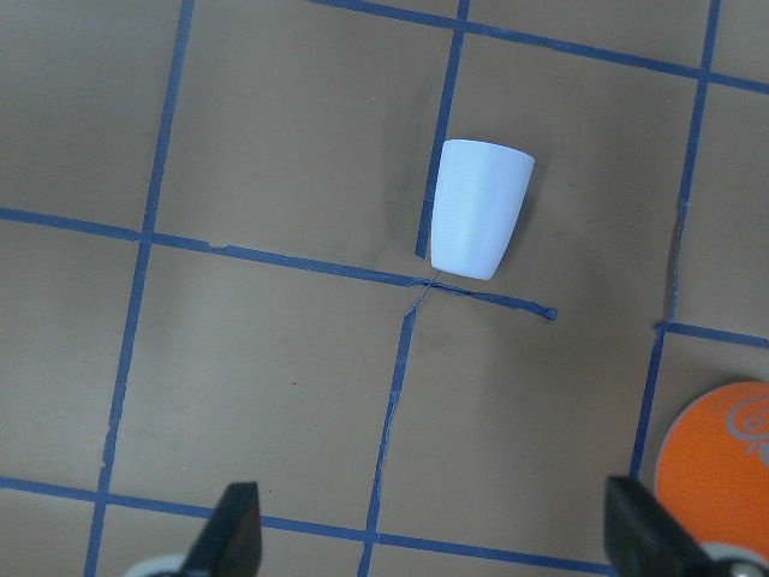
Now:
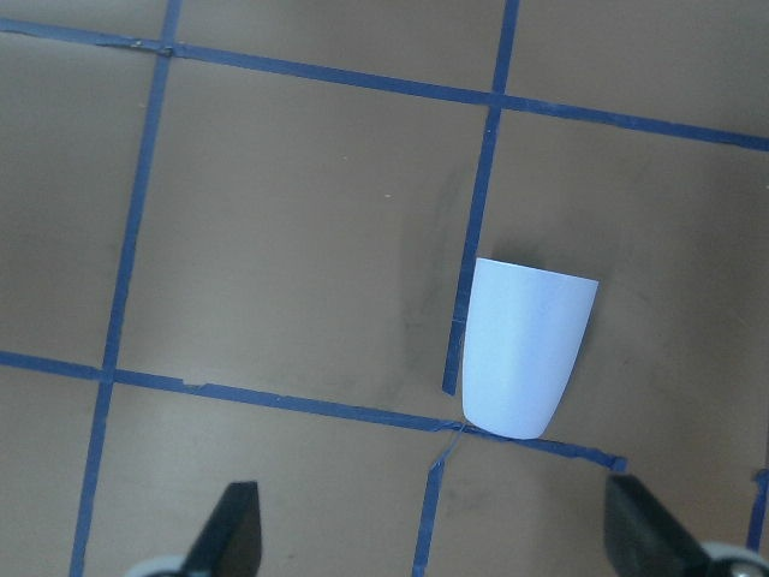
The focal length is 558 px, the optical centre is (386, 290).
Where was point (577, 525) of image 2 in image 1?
[518, 361]
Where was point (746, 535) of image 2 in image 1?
[647, 370]
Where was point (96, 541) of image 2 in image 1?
[135, 372]
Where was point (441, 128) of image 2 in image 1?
[417, 45]
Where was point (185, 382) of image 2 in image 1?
[210, 244]
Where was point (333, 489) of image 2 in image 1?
[328, 331]
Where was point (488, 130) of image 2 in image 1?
[454, 49]
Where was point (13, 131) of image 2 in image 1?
[68, 36]
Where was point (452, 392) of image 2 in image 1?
[423, 256]
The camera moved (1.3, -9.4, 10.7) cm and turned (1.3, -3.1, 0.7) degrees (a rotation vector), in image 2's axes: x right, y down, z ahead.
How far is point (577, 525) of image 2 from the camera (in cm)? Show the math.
In image 1: (518, 361)
Lens distortion: small
Without the rotation = (518, 361) rotated by (-1.3, 3.1, -0.7) degrees = (552, 373)
Shift in y = 373 - 525 = -152 px
Pixels from centre = 373 - 290 = 83 px
Depth = (focal length * move down - pixels from centre * move ahead) / shift = (558 * (-9.4) - 83 * 10.7) / (-152) = (-5245.2 - 888.1) / (-152) = -6133.3 / (-152) = 40.4 cm
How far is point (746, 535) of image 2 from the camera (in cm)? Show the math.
In image 1: (647, 370)
Lens distortion: small
Without the rotation = (647, 370) rotated by (-1.3, 3.1, -0.7) degrees = (687, 382)
Shift in y = 382 - 535 = -153 px
Pixels from centre = 382 - 290 = 92 px
Depth = (focal length * move down - pixels from centre * move ahead) / shift = (558 * (-9.4) - 92 * 10.7) / (-153) = (-5245.2 - 984.4) / (-153) = -6229.6 / (-153) = 40.7 cm
